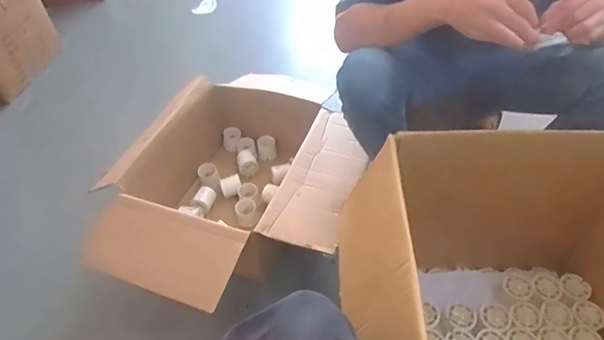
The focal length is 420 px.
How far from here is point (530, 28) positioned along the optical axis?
61.1 cm

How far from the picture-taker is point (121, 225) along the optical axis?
3.022ft

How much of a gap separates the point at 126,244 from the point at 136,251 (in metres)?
0.029

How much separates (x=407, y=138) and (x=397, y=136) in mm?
19

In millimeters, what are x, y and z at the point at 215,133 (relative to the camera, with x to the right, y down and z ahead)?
(-256, -109, 1260)

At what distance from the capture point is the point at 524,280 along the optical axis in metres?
0.852

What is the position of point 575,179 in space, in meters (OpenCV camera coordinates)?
(0.471, 0.016, 0.729)

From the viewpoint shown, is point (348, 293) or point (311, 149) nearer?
point (348, 293)

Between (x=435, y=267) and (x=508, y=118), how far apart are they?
0.444 metres

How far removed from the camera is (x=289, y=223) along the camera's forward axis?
86.4 centimetres

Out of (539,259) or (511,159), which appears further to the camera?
(539,259)

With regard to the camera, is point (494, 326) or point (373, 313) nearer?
point (373, 313)

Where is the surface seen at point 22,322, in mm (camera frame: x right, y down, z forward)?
(-893, 488, 1351)

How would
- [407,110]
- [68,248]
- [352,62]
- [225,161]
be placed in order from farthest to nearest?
[68,248]
[225,161]
[407,110]
[352,62]

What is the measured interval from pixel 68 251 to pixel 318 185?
950 millimetres

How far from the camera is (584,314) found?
0.797 metres

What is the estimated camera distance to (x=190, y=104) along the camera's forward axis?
1122 millimetres

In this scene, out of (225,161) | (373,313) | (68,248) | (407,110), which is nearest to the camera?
(373,313)

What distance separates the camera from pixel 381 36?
748mm

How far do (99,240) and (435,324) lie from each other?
73.0cm

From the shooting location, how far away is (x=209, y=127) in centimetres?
122.1

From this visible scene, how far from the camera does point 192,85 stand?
3.727 ft

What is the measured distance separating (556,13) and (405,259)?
0.436 meters
